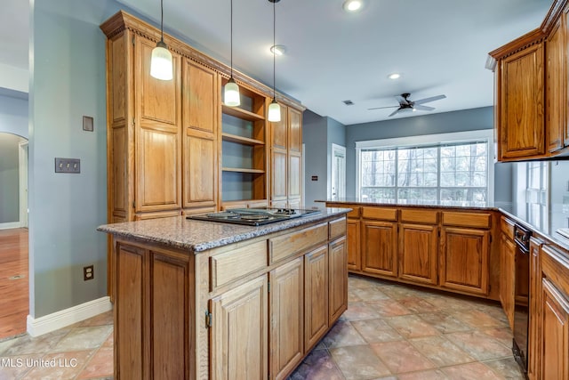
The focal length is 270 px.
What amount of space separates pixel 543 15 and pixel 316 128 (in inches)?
160

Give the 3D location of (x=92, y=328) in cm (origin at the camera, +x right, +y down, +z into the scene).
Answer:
(-149, 108, 212)

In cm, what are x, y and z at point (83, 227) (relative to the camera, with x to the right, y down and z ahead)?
(-165, 31, 225)

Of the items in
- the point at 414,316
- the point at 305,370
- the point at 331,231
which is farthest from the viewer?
the point at 414,316

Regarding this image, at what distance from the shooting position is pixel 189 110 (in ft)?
8.68

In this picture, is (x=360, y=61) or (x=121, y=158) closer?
(x=121, y=158)

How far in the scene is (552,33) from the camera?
79.7 inches

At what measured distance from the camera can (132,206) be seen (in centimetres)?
217

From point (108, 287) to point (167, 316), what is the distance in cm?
171

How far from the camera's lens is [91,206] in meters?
2.29

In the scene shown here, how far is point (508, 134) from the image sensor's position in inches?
98.7

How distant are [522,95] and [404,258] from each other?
1.82m

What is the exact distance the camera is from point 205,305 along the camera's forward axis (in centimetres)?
101

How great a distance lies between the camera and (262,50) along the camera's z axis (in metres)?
3.16

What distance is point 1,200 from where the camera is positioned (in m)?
6.21

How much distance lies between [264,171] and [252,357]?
2745mm

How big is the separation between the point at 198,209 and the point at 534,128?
3.05 m

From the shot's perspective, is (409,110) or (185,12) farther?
(409,110)

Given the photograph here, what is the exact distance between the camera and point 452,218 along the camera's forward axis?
2.68 metres

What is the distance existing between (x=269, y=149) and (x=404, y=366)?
2854mm

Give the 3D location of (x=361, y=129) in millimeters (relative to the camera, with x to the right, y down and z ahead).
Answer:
(1916, -1506, 6812)

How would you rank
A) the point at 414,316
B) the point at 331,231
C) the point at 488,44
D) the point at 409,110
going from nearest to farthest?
1. the point at 331,231
2. the point at 414,316
3. the point at 488,44
4. the point at 409,110

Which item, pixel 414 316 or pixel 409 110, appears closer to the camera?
pixel 414 316
